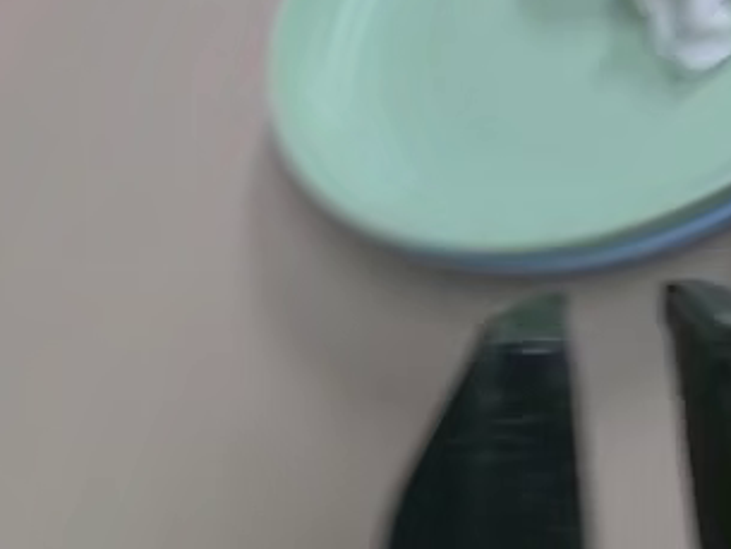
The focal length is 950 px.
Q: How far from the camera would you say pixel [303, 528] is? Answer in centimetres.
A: 22.2
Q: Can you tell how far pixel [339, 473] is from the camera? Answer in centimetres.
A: 22.3
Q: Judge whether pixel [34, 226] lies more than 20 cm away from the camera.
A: yes
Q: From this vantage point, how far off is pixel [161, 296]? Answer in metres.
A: 0.282
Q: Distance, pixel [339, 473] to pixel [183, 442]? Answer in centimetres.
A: 5.0
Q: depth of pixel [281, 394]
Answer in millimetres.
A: 242
